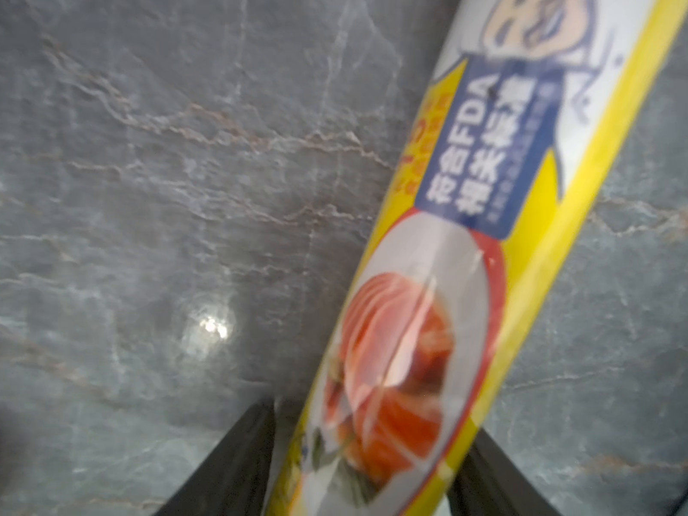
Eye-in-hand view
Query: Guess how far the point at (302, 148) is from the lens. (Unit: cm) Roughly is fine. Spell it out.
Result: Eight centimetres
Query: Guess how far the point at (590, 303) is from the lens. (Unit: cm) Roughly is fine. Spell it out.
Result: Ten centimetres
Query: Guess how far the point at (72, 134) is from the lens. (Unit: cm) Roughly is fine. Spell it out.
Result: Seven centimetres
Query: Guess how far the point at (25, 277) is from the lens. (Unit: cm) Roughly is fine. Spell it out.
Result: Eight centimetres
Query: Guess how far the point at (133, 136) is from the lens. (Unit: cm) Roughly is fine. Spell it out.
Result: Seven centimetres
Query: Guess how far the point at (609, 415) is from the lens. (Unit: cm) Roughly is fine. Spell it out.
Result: Twelve centimetres
